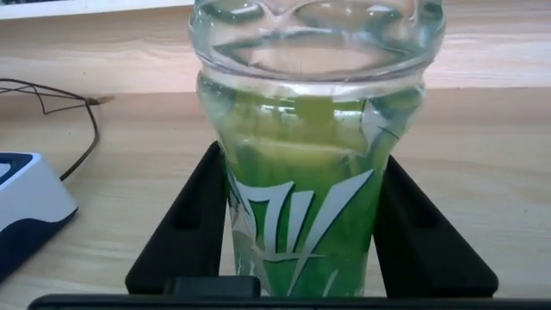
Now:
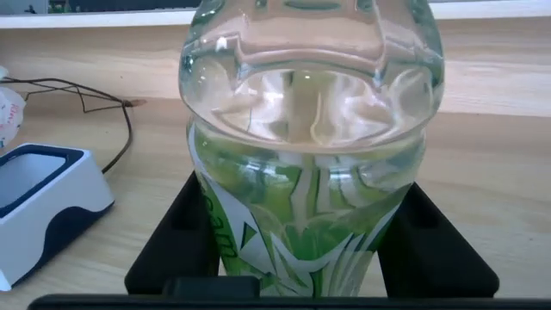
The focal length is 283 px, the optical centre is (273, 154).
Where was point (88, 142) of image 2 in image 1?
[47, 146]
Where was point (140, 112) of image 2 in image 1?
[107, 110]
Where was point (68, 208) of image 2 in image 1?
[19, 221]
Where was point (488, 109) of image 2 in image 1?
[469, 83]
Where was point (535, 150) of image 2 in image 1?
[519, 120]
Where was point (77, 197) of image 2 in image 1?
[31, 207]
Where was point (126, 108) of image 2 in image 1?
[90, 107]
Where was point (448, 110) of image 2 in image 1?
[429, 86]
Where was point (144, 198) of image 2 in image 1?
[112, 202]
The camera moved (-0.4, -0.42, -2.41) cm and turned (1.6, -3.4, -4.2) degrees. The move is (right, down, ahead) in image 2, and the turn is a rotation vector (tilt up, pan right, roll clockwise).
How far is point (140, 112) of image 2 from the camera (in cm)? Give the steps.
In image 1: (107, 110)
Lens distortion: small
Without the rotation = (107, 110) rotated by (-1.6, 3.4, 4.2) degrees = (133, 108)
Disparity in x = 133 − 140 = -7 px, too small to triangulate
Estimated depth ≈ 55.4 cm
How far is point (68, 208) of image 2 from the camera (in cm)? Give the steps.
In image 1: (19, 221)
Lens distortion: small
Without the rotation = (19, 221) rotated by (-1.6, 3.4, 4.2) degrees = (42, 208)
Disparity in x = 42 − 68 = -26 px
Pixels from centre = 42 − 273 = -231 px
Depth = (focal length × move right − pixels from centre × move ahead) ÷ disparity = (283 × (-0.4) − (-231) × (-2.41)) ÷ (-26) = (-113.2 − 556.71) ÷ (-26) = -669.91 ÷ (-26) = 25.8 cm
